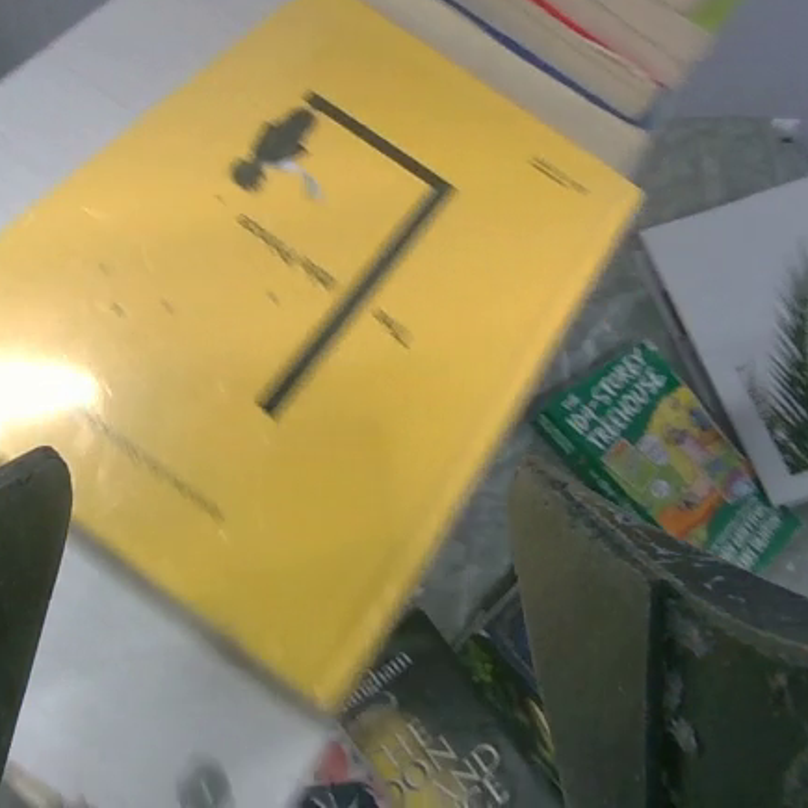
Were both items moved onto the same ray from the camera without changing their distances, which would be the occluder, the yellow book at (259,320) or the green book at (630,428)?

the yellow book

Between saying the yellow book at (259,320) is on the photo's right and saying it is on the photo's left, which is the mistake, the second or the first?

the first

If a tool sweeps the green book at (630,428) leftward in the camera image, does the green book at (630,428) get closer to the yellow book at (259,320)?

yes

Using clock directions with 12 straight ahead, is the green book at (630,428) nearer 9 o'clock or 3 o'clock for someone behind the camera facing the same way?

3 o'clock

